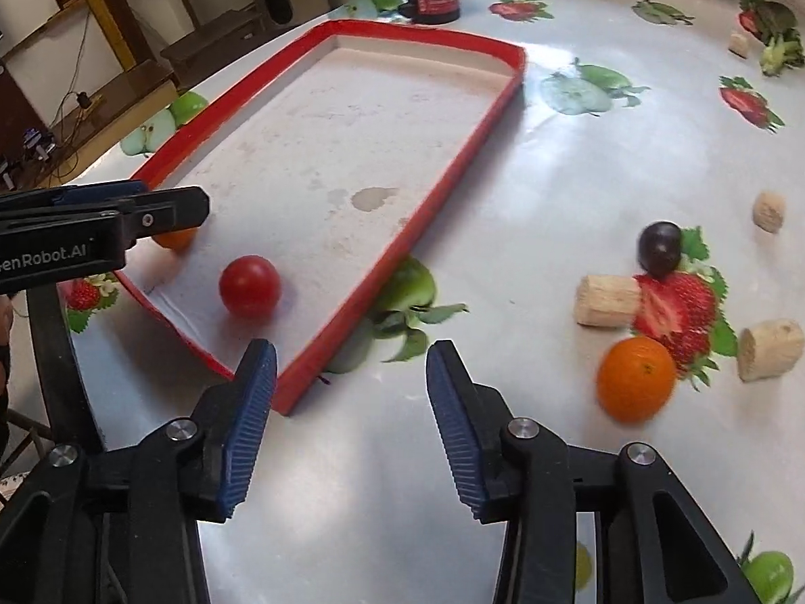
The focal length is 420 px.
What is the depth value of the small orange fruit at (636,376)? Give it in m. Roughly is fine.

It's roughly 0.12 m from the lens.

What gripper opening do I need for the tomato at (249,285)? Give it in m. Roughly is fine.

0.03 m

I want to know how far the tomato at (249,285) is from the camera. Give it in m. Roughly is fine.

0.20 m.

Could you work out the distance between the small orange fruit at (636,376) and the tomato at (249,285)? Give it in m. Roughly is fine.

It's about 0.18 m.

